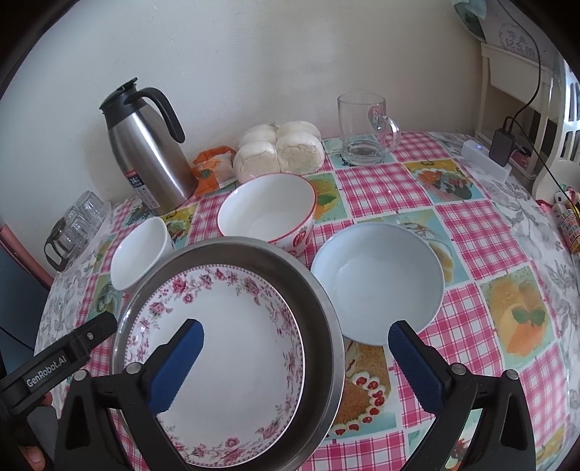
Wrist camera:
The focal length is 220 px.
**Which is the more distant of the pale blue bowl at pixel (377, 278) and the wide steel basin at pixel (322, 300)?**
the pale blue bowl

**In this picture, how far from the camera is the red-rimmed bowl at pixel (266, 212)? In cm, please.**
30.0 centimetres

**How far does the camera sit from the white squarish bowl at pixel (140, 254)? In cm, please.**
29.1 centimetres

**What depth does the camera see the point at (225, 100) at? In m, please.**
0.382 metres

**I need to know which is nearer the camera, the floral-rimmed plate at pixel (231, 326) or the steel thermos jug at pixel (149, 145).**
the floral-rimmed plate

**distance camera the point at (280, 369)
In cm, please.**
15.8 centimetres

